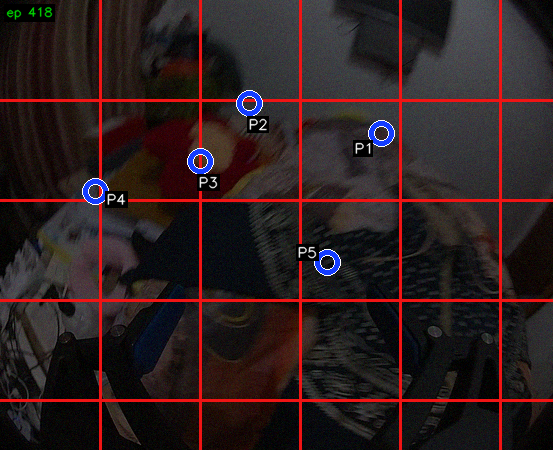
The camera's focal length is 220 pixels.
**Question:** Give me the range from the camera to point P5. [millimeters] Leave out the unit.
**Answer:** 337

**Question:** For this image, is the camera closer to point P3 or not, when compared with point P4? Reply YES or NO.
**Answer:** YES.

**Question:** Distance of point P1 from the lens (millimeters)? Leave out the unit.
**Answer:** 676

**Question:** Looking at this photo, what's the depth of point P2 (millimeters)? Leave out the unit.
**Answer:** 1452

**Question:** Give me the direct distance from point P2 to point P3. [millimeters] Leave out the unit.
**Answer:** 1296

